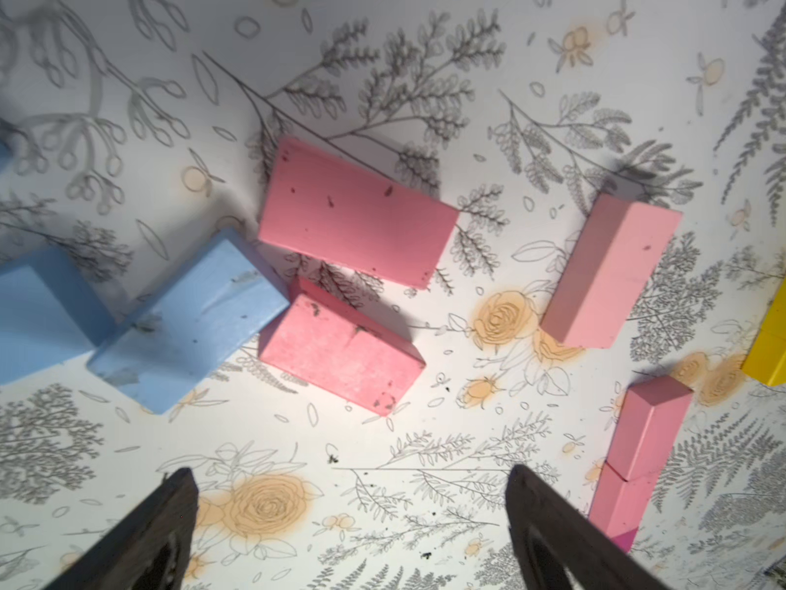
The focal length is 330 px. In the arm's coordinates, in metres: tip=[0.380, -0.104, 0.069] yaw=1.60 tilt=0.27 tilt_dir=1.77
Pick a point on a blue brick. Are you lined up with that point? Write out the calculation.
Blue brick: pixel (222, 298)
Going straight down, the gripper lands at: (322, 393)
Offset right in the picture ≈ -0.030 m
Offset up in the picture ≈ 0.041 m
Picture right, in the arm's axes = (cos(yaw), sin(yaw)) = (cos(1.60), sin(1.60)) = (-0.029, 1.000)
Picture up, in the arm's axes = (-sin(yaw), cos(yaw)) = (-1.000, -0.029)
Move = offset right * picture right + offset up * picture up = -0.030 * (-0.029, 1.000) + 0.041 * (-1.000, -0.029) = (-0.040, -0.031) m
New position = tip + move = (0.380, -0.104) + (-0.040, -0.031) = (0.340, -0.135) m
Distance to move = sqrt((-0.040)^2 + (-0.031)^2) = 0.051 m
Lined up (within 0.02 m)? 0.051 >= 0.02, so no
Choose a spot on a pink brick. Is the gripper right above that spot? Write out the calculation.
Pink brick: pixel (324, 342)
Going straight down, the gripper lands at: (322, 393)
Offset right in the picture ≈ 0.002 m
Offset up in the picture ≈ 0.021 m
Picture right, in the arm's axes = (cos(yaw), sin(yaw)) = (cos(1.60), sin(1.60)) = (-0.029, 1.000)
Picture up, in the arm's axes = (-sin(yaw), cos(yaw)) = (-1.000, -0.029)
Move = offset right * picture right + offset up * picture up = 0.002 * (-0.029, 1.000) + 0.021 * (-1.000, -0.029) = (-0.021, 0.001) m
New position = tip + move = (0.380, -0.104) + (-0.021, 0.001) = (0.359, -0.103) m
Distance to move = sqrt((-0.021)^2 + 0.001^2) = 0.021 m
Lined up (within 0.02 m)? 0.021 >= 0.02, so no
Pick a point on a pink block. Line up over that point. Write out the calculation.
Pink block: pixel (340, 216)
Going straight down, the gripper lands at: (322, 393)
Offset right in the picture ≈ 0.008 m
Offset up in the picture ≈ 0.064 m
Picture right, in the arm's axes = (cos(yaw), sin(yaw)) = (cos(1.60), sin(1.60)) = (-0.029, 1.000)
Picture up, in the arm's axes = (-sin(yaw), cos(yaw)) = (-1.000, -0.029)
Move = offset right * picture right + offset up * picture up = 0.008 * (-0.029, 1.000) + 0.064 * (-1.000, -0.029) = (-0.064, 0.006) m
New position = tip + move = (0.380, -0.104) + (-0.064, 0.006) = (0.316, -0.098) m
Distance to move = sqrt((-0.064)^2 + 0.006^2) = 0.064 m
Lined up already (within 0.02 m)? 0.064 >= 0.02, so no
